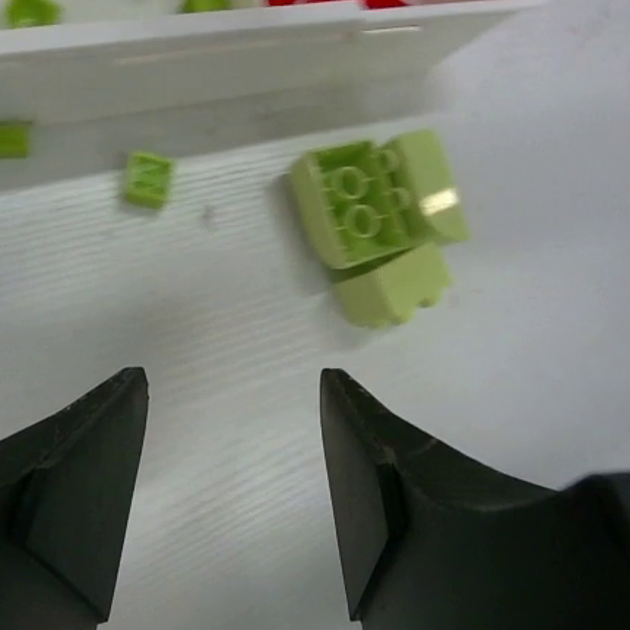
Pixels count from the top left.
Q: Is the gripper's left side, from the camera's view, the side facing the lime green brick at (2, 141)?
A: yes
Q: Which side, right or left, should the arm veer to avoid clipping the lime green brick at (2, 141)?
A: right
